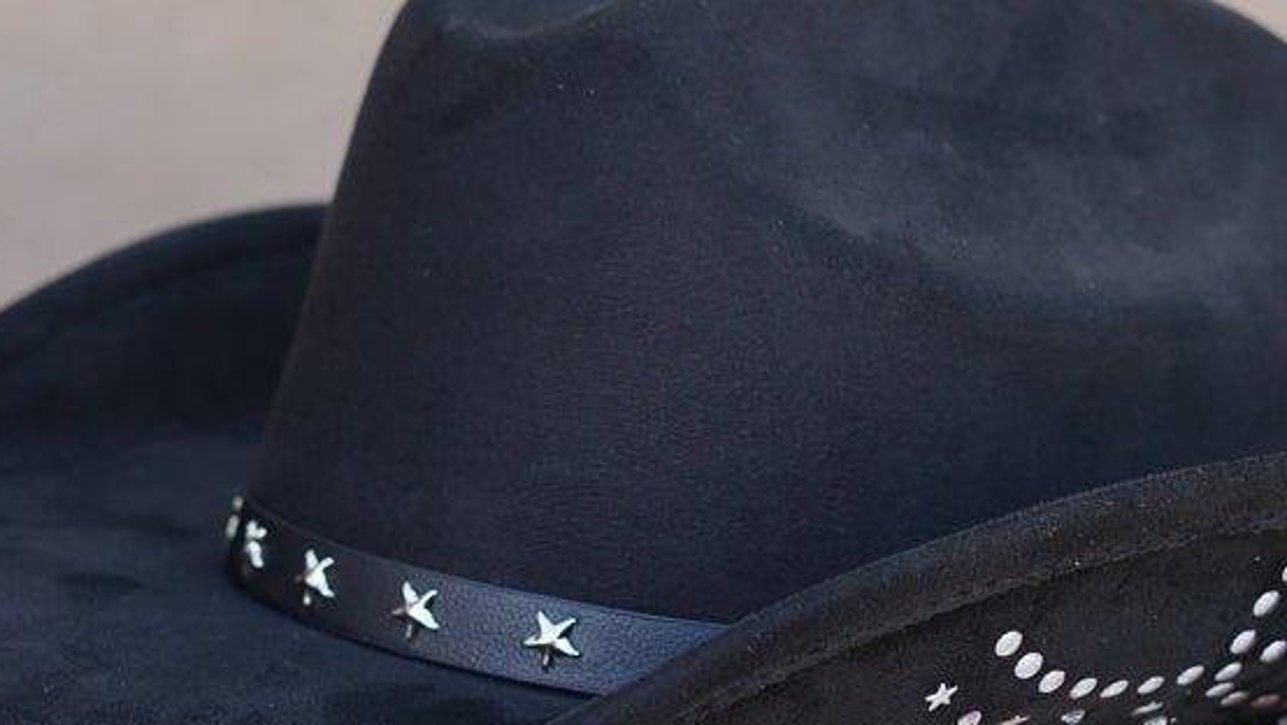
A string stretched from the hat crown at (795, 259) to the black hat band at (449, 612) would measure 0.084 metres.
The hat crown appears at a camera distance of 0.609 metres.
